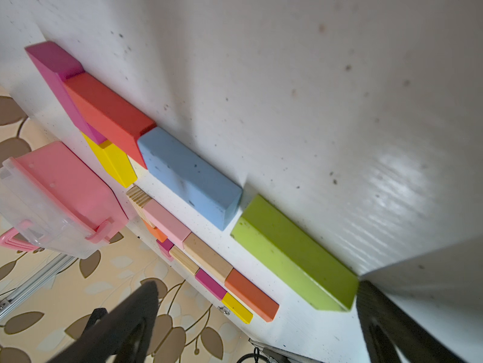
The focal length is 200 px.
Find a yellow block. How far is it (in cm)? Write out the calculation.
Position in the image: (234, 305)
Endpoints: (224, 296), (250, 320)
Apparent size = √((250 - 224)² + (320 - 296)²) = 35 px
Physical size ≈ 5.6 cm
Distance = focal length · physical size / apparent size = 200 · 5.6 / 35 = 32.0 cm
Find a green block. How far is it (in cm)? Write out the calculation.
Position in the image: (284, 248)
Endpoints: (242, 213), (351, 305)
Apparent size = √((351 - 242)² + (305 - 213)²) = 143 px
Physical size ≈ 5.8 cm
Distance = focal length · physical size / apparent size = 200 · 5.8 / 143 = 8.1 cm
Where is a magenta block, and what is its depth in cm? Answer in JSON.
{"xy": [57, 66], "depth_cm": 11.3}
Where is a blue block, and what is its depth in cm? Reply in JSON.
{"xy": [176, 165], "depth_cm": 10.2}
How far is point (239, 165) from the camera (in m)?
0.090
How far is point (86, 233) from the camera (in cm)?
40.4
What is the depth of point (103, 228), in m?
0.438
